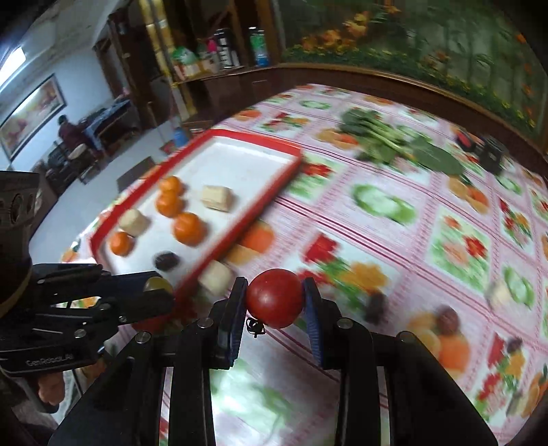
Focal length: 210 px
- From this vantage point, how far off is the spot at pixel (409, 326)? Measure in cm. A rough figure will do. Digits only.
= 14
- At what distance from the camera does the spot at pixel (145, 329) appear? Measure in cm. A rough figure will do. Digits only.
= 15
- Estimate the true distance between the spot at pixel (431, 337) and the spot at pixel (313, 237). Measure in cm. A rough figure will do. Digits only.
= 16
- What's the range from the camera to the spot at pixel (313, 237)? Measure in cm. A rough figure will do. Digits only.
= 22
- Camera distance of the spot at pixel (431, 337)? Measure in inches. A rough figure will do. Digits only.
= 5
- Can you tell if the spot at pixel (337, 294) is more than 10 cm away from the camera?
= Yes
